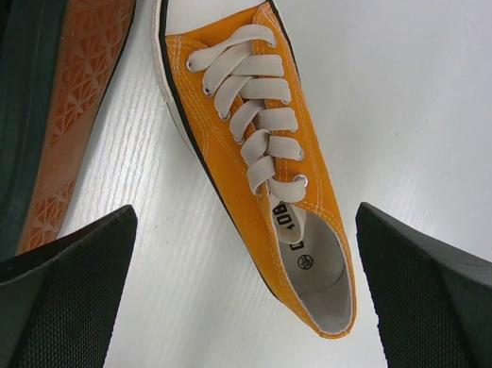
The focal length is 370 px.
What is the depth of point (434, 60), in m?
0.28
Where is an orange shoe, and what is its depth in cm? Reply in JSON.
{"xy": [226, 65], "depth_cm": 21.0}
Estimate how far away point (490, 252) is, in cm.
31.1
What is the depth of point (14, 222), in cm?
19.2
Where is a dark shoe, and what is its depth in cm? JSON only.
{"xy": [37, 8], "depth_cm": 15.7}
